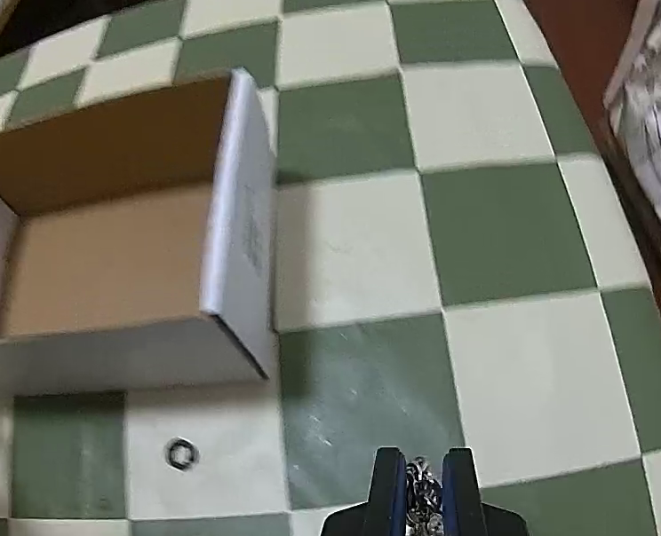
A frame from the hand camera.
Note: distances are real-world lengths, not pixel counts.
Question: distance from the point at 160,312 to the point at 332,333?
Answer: roughly 87 mm

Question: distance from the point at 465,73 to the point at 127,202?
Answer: roughly 211 mm

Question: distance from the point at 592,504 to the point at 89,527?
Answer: roughly 223 mm

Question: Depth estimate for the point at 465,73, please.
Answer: roughly 311 mm

